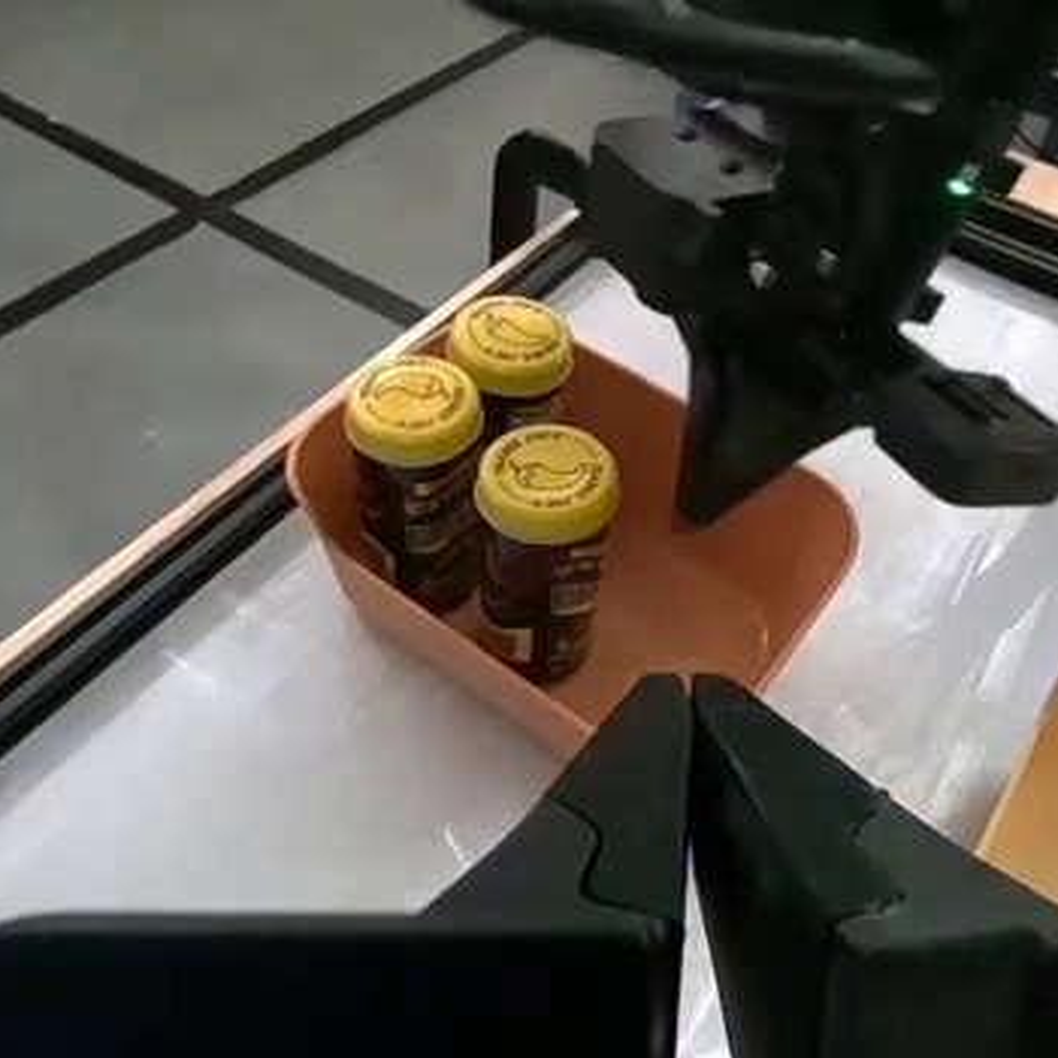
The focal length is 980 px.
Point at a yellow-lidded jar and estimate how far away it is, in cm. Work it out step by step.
Position in the image: (548, 470)
Opposite edges: (485, 553), (603, 553)
Apparent span = 603 - 485 = 118 px
Actual span: about 4.2 cm
Depth = focal length * actual span / apparent span = 980 * 4.2 / 118 = 34.9 cm
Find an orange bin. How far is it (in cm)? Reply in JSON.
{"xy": [714, 590], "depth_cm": 45.1}
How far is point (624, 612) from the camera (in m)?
0.439
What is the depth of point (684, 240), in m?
0.238
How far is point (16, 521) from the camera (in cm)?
148.6
